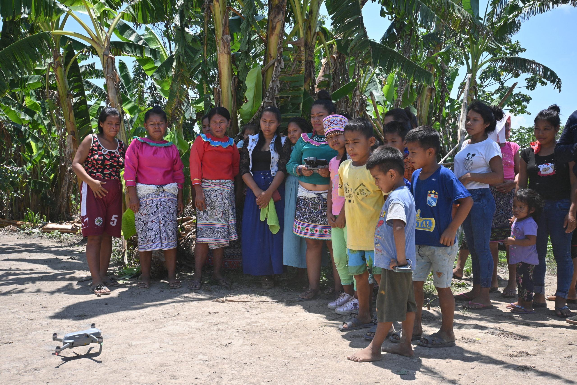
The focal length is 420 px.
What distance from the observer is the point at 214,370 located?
2.46 metres

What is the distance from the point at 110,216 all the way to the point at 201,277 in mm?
1144

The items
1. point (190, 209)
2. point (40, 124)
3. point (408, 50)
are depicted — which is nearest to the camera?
point (190, 209)

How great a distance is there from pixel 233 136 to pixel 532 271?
3.46 metres

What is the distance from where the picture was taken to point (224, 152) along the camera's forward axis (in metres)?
4.46

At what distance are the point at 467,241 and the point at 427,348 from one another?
4.65ft

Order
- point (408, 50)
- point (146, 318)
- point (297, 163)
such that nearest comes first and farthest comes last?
point (146, 318)
point (297, 163)
point (408, 50)

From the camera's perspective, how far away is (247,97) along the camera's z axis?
5.05m

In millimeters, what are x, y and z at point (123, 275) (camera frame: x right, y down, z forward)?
(-1903, 959, 4910)

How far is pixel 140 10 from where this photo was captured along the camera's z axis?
22.4 ft

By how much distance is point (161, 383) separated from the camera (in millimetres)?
2295

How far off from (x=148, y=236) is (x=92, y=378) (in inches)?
81.9

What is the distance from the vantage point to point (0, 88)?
6039 mm

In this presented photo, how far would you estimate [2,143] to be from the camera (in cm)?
963

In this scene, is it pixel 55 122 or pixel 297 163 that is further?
pixel 55 122

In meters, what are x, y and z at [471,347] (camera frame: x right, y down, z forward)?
(1.23, 1.04, 2.86)

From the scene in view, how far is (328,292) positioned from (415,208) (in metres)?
1.69

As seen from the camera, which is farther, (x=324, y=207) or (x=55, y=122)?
(x=55, y=122)

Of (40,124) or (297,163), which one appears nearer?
(297,163)

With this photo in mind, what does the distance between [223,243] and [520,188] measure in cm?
297

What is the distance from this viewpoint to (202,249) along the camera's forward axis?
14.7ft

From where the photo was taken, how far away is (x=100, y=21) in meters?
6.74

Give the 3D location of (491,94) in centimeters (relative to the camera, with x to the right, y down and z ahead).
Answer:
(657, -315, 1371)
